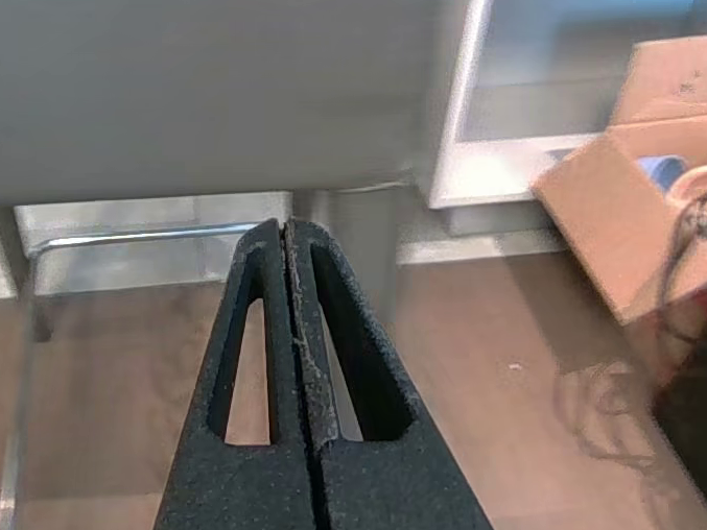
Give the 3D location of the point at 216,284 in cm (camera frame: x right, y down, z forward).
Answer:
(-21.5, 3.0, 102.4)

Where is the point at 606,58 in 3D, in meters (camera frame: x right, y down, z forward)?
(0.455, -0.380, 1.333)

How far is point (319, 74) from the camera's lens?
0.312 m

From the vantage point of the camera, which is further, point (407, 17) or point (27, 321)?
point (27, 321)

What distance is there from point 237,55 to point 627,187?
2.476 feet

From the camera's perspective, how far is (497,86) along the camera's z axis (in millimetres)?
1308

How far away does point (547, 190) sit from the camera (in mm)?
1028

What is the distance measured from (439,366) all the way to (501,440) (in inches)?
4.97

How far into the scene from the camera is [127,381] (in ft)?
2.854

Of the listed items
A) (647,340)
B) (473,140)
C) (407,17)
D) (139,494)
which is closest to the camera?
(407,17)

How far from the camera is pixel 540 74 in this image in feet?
4.361

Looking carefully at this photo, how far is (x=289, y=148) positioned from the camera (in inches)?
13.22

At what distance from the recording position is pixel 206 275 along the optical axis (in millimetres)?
1027

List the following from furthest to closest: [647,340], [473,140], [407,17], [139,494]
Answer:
[473,140] → [647,340] → [139,494] → [407,17]

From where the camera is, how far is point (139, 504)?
751 millimetres

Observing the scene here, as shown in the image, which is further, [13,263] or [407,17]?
[13,263]

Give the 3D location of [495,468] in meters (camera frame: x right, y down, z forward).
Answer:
(0.165, 0.246, 0.845)

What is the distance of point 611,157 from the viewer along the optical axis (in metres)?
0.983

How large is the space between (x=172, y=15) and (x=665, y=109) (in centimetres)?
90.1

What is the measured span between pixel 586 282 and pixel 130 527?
29.45 inches

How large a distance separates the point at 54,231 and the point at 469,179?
0.681 metres

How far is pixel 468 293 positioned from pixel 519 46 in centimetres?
51.1

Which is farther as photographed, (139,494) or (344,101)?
(139,494)
